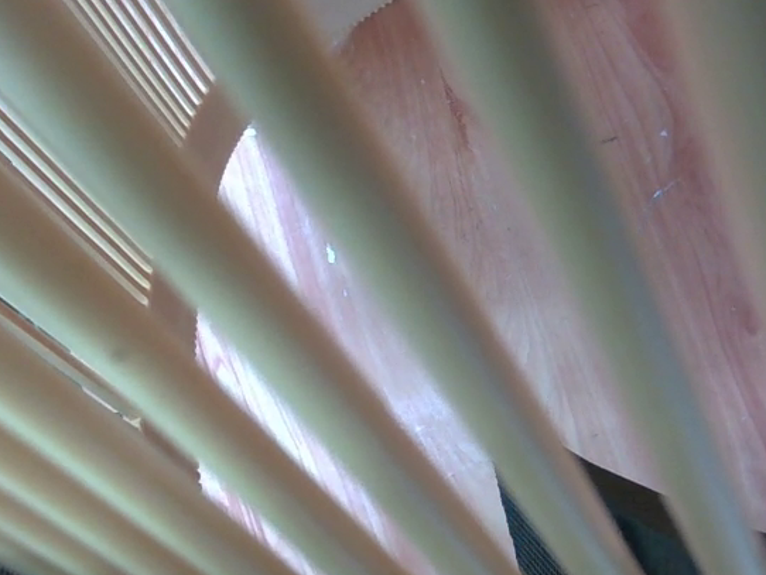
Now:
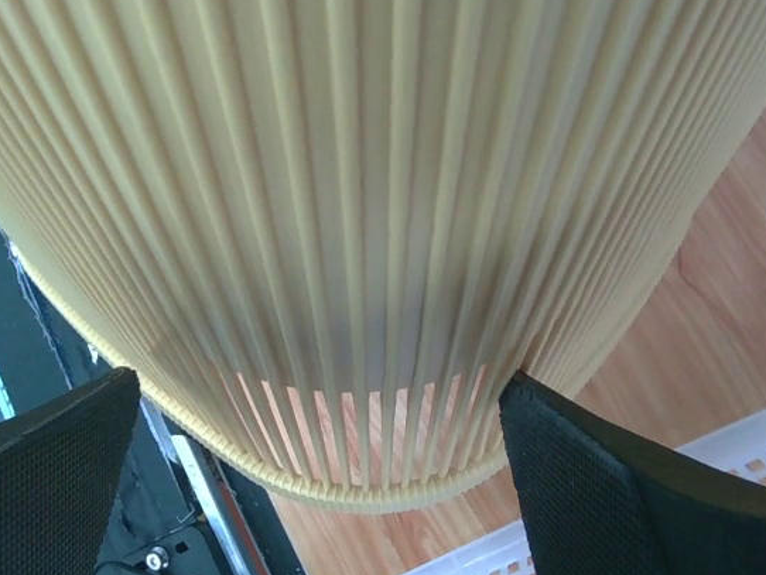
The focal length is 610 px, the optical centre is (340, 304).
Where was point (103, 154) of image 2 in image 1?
moved
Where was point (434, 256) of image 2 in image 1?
moved
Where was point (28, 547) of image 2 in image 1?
on the gripper
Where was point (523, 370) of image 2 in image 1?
moved
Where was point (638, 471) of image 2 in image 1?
on the gripper
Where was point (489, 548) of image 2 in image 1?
out of view
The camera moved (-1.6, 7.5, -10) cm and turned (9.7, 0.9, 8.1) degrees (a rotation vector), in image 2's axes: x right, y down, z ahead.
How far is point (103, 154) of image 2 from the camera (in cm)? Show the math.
Match in image 1: it moved, so can't triangulate
Estimated depth ≈ 8.1 cm
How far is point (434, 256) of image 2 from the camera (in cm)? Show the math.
Match in image 1: it moved, so can't triangulate
Estimated depth ≈ 9.3 cm
